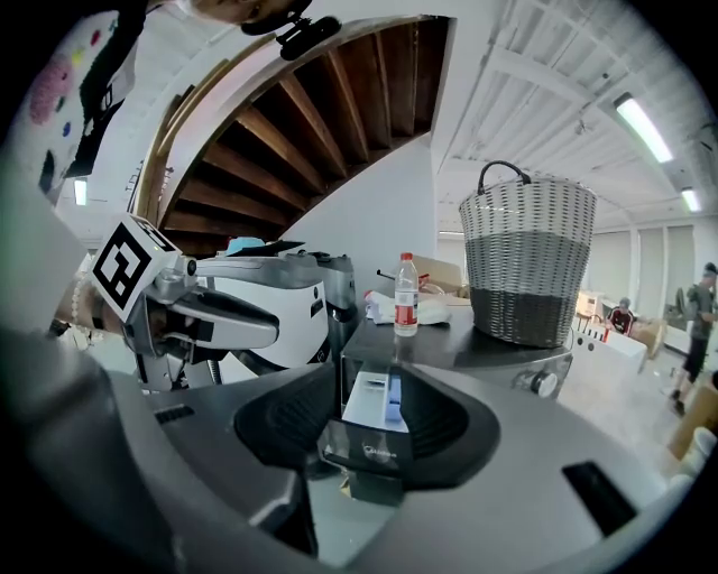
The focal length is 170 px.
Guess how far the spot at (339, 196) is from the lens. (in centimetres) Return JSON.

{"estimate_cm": 166.8}

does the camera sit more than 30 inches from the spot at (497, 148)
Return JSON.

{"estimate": true}

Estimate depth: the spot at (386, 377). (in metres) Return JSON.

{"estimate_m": 0.348}

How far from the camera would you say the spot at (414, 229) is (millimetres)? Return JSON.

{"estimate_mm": 1679}

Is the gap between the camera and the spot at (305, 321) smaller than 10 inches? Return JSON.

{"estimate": false}

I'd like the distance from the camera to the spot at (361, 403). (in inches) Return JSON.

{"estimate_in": 11.3}

